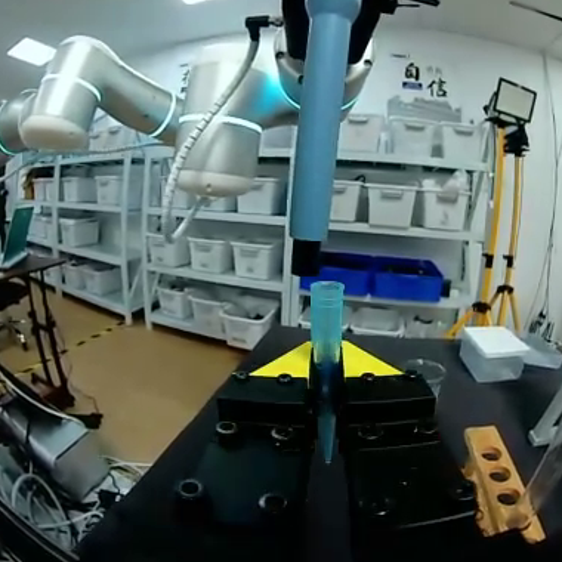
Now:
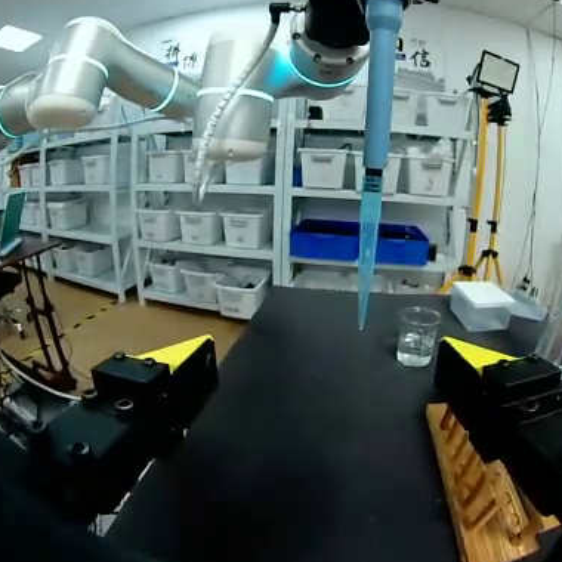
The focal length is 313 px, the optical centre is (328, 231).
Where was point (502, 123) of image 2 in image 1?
[519, 154]
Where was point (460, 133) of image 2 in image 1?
[477, 165]
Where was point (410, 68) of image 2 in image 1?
[426, 98]
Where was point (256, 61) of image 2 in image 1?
[236, 84]
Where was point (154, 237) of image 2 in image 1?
[164, 262]
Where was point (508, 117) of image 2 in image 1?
[525, 147]
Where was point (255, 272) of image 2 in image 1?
[264, 303]
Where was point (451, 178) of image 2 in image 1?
[467, 211]
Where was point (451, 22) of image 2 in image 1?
[468, 50]
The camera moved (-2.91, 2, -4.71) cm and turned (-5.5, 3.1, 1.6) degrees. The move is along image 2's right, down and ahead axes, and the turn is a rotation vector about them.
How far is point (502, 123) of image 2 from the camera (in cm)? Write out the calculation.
Match in image 1: (519, 154)
Lens distortion: too large to triangulate
Depth ≈ 177.9 cm
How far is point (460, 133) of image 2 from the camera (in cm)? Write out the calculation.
Match in image 1: (477, 165)
Lens distortion: too large to triangulate
Depth ≈ 172.7 cm
